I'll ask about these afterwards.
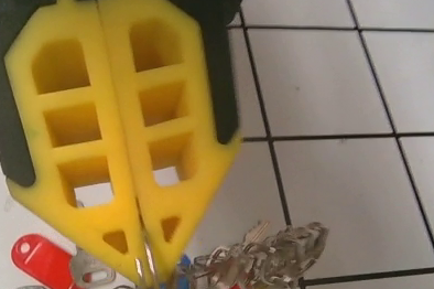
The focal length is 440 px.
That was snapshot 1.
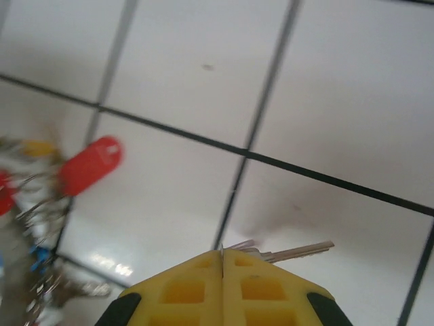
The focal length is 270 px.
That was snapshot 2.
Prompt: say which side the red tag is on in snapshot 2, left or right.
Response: Left.

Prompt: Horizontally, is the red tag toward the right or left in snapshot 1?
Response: Left.

